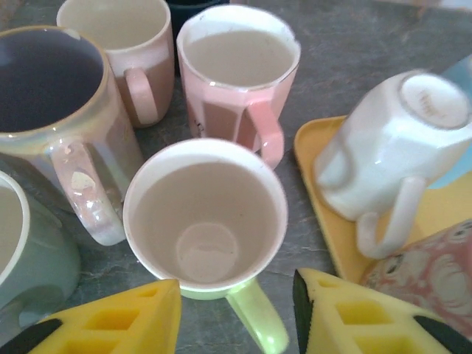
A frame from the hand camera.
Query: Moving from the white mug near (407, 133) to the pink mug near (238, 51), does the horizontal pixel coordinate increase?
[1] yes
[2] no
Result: [2] no
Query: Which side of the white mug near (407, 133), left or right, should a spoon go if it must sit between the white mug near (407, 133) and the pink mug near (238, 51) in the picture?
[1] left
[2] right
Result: [1] left
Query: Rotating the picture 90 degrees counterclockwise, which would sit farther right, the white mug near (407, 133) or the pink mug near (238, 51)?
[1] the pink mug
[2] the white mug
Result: [2] the white mug
